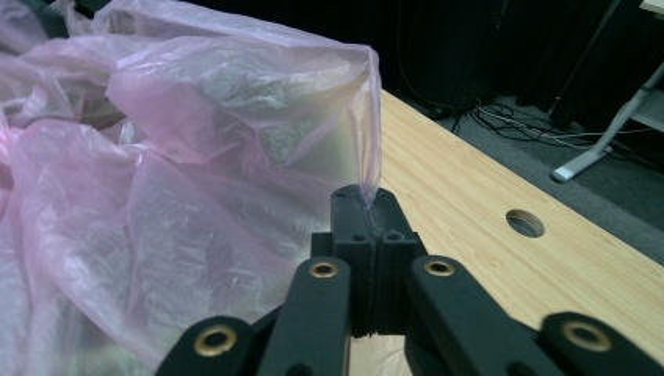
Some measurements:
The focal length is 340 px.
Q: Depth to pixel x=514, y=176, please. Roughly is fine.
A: 0.5 metres
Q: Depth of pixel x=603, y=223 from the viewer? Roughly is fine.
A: 1.4 metres
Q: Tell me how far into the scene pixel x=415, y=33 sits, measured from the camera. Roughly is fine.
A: 1.6 metres
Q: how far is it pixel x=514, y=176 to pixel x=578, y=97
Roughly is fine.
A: 1.7 metres
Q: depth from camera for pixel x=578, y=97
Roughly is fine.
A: 1.8 metres
